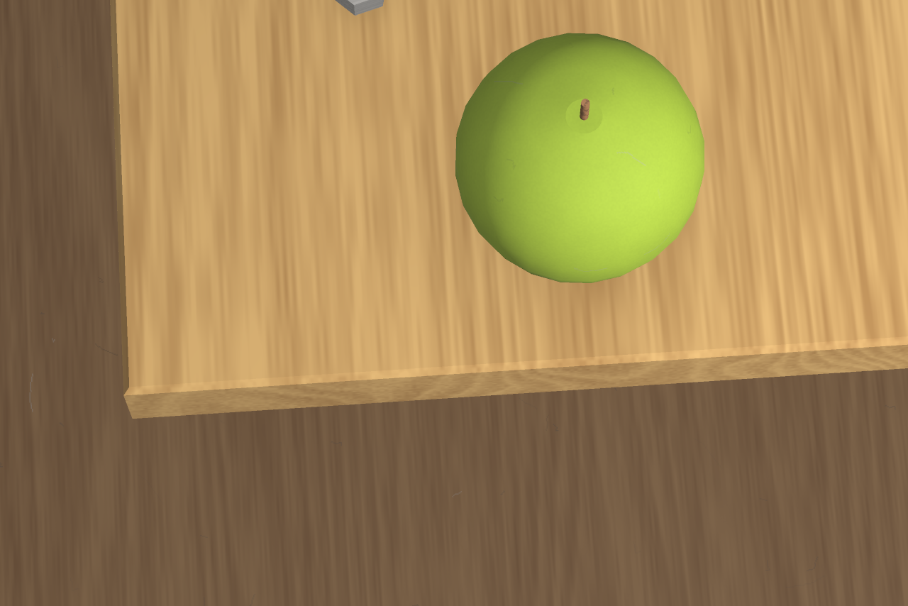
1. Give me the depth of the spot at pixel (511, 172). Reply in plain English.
It's 2.8 ft away.
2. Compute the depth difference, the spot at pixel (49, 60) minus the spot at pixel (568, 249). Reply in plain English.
Around 3.0 ft, I think.
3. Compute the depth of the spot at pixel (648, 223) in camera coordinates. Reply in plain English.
About 2.8 ft from the camera.
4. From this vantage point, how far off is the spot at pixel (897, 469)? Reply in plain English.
The camera is 5.6 ft from the spot at pixel (897, 469).
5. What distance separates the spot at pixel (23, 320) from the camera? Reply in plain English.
5.7 ft or so.
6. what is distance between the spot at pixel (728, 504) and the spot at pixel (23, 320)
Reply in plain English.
1.4 ft
